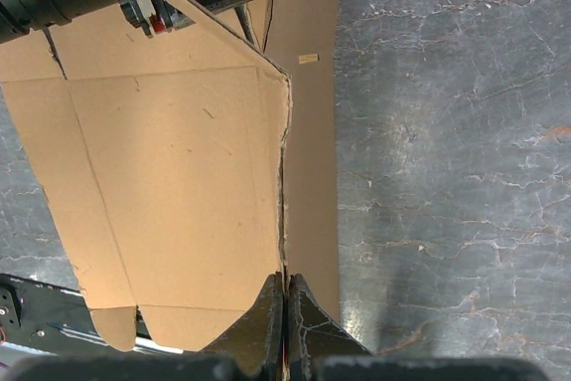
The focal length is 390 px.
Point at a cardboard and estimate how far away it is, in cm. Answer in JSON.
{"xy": [156, 138], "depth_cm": 34.6}
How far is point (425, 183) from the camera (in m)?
0.336
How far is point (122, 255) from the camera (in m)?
0.417
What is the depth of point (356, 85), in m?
0.309
